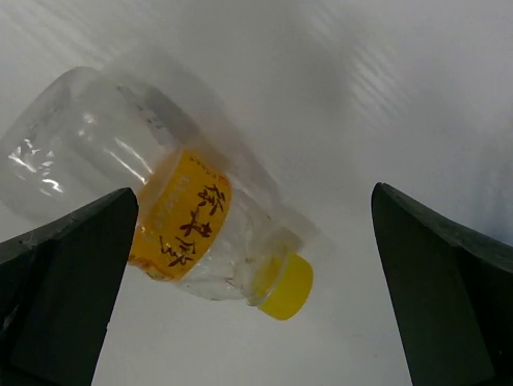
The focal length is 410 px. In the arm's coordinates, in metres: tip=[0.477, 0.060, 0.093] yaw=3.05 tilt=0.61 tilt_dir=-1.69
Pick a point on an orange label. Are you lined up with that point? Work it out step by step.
Orange label: pixel (179, 225)
Spot straight below the gripper: (256, 146)
Offset right in the picture ≈ -0.030 m
Offset up in the picture ≈ -0.017 m
Picture right, in the arm's axes = (cos(yaw), sin(yaw)) = (cos(3.05), sin(3.05)) = (-0.996, 0.091)
Picture up, in the arm's axes = (-sin(yaw), cos(yaw)) = (-0.091, -0.996)
Move = offset right × picture right + offset up × picture up = -0.030 × (-0.996, 0.091) + (-0.017) × (-0.091, -0.996) = (0.031, 0.014) m
Target = tip + move = (0.477, 0.060) + (0.031, 0.014) = (0.508, 0.074) m
Length of the move = √(0.031² + 0.014²) = 0.034 m
Lined up (within 0.02 m)? 0.034 ≥ 0.02, so no
